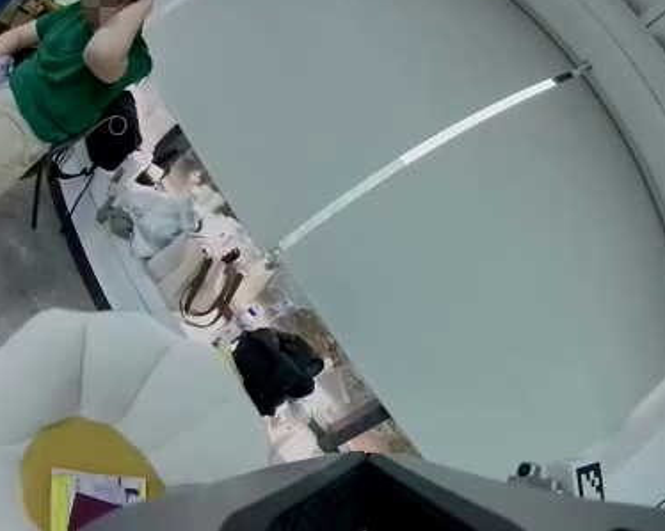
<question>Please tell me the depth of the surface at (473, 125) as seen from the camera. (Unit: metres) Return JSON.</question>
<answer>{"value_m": 1.000}</answer>
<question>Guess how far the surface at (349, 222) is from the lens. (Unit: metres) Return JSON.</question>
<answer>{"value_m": 1.051}</answer>
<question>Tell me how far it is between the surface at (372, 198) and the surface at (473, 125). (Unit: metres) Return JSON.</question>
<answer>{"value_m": 0.532}</answer>
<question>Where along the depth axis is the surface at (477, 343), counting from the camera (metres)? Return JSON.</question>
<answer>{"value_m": 0.948}</answer>
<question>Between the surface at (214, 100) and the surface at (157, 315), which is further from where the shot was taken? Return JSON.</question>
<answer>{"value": "surface at (214, 100)"}</answer>
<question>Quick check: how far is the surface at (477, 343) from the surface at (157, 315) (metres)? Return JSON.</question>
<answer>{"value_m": 1.248}</answer>
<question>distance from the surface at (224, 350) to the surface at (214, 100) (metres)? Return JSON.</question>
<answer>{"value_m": 1.113}</answer>
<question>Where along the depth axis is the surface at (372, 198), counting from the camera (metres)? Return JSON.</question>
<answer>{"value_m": 1.043}</answer>
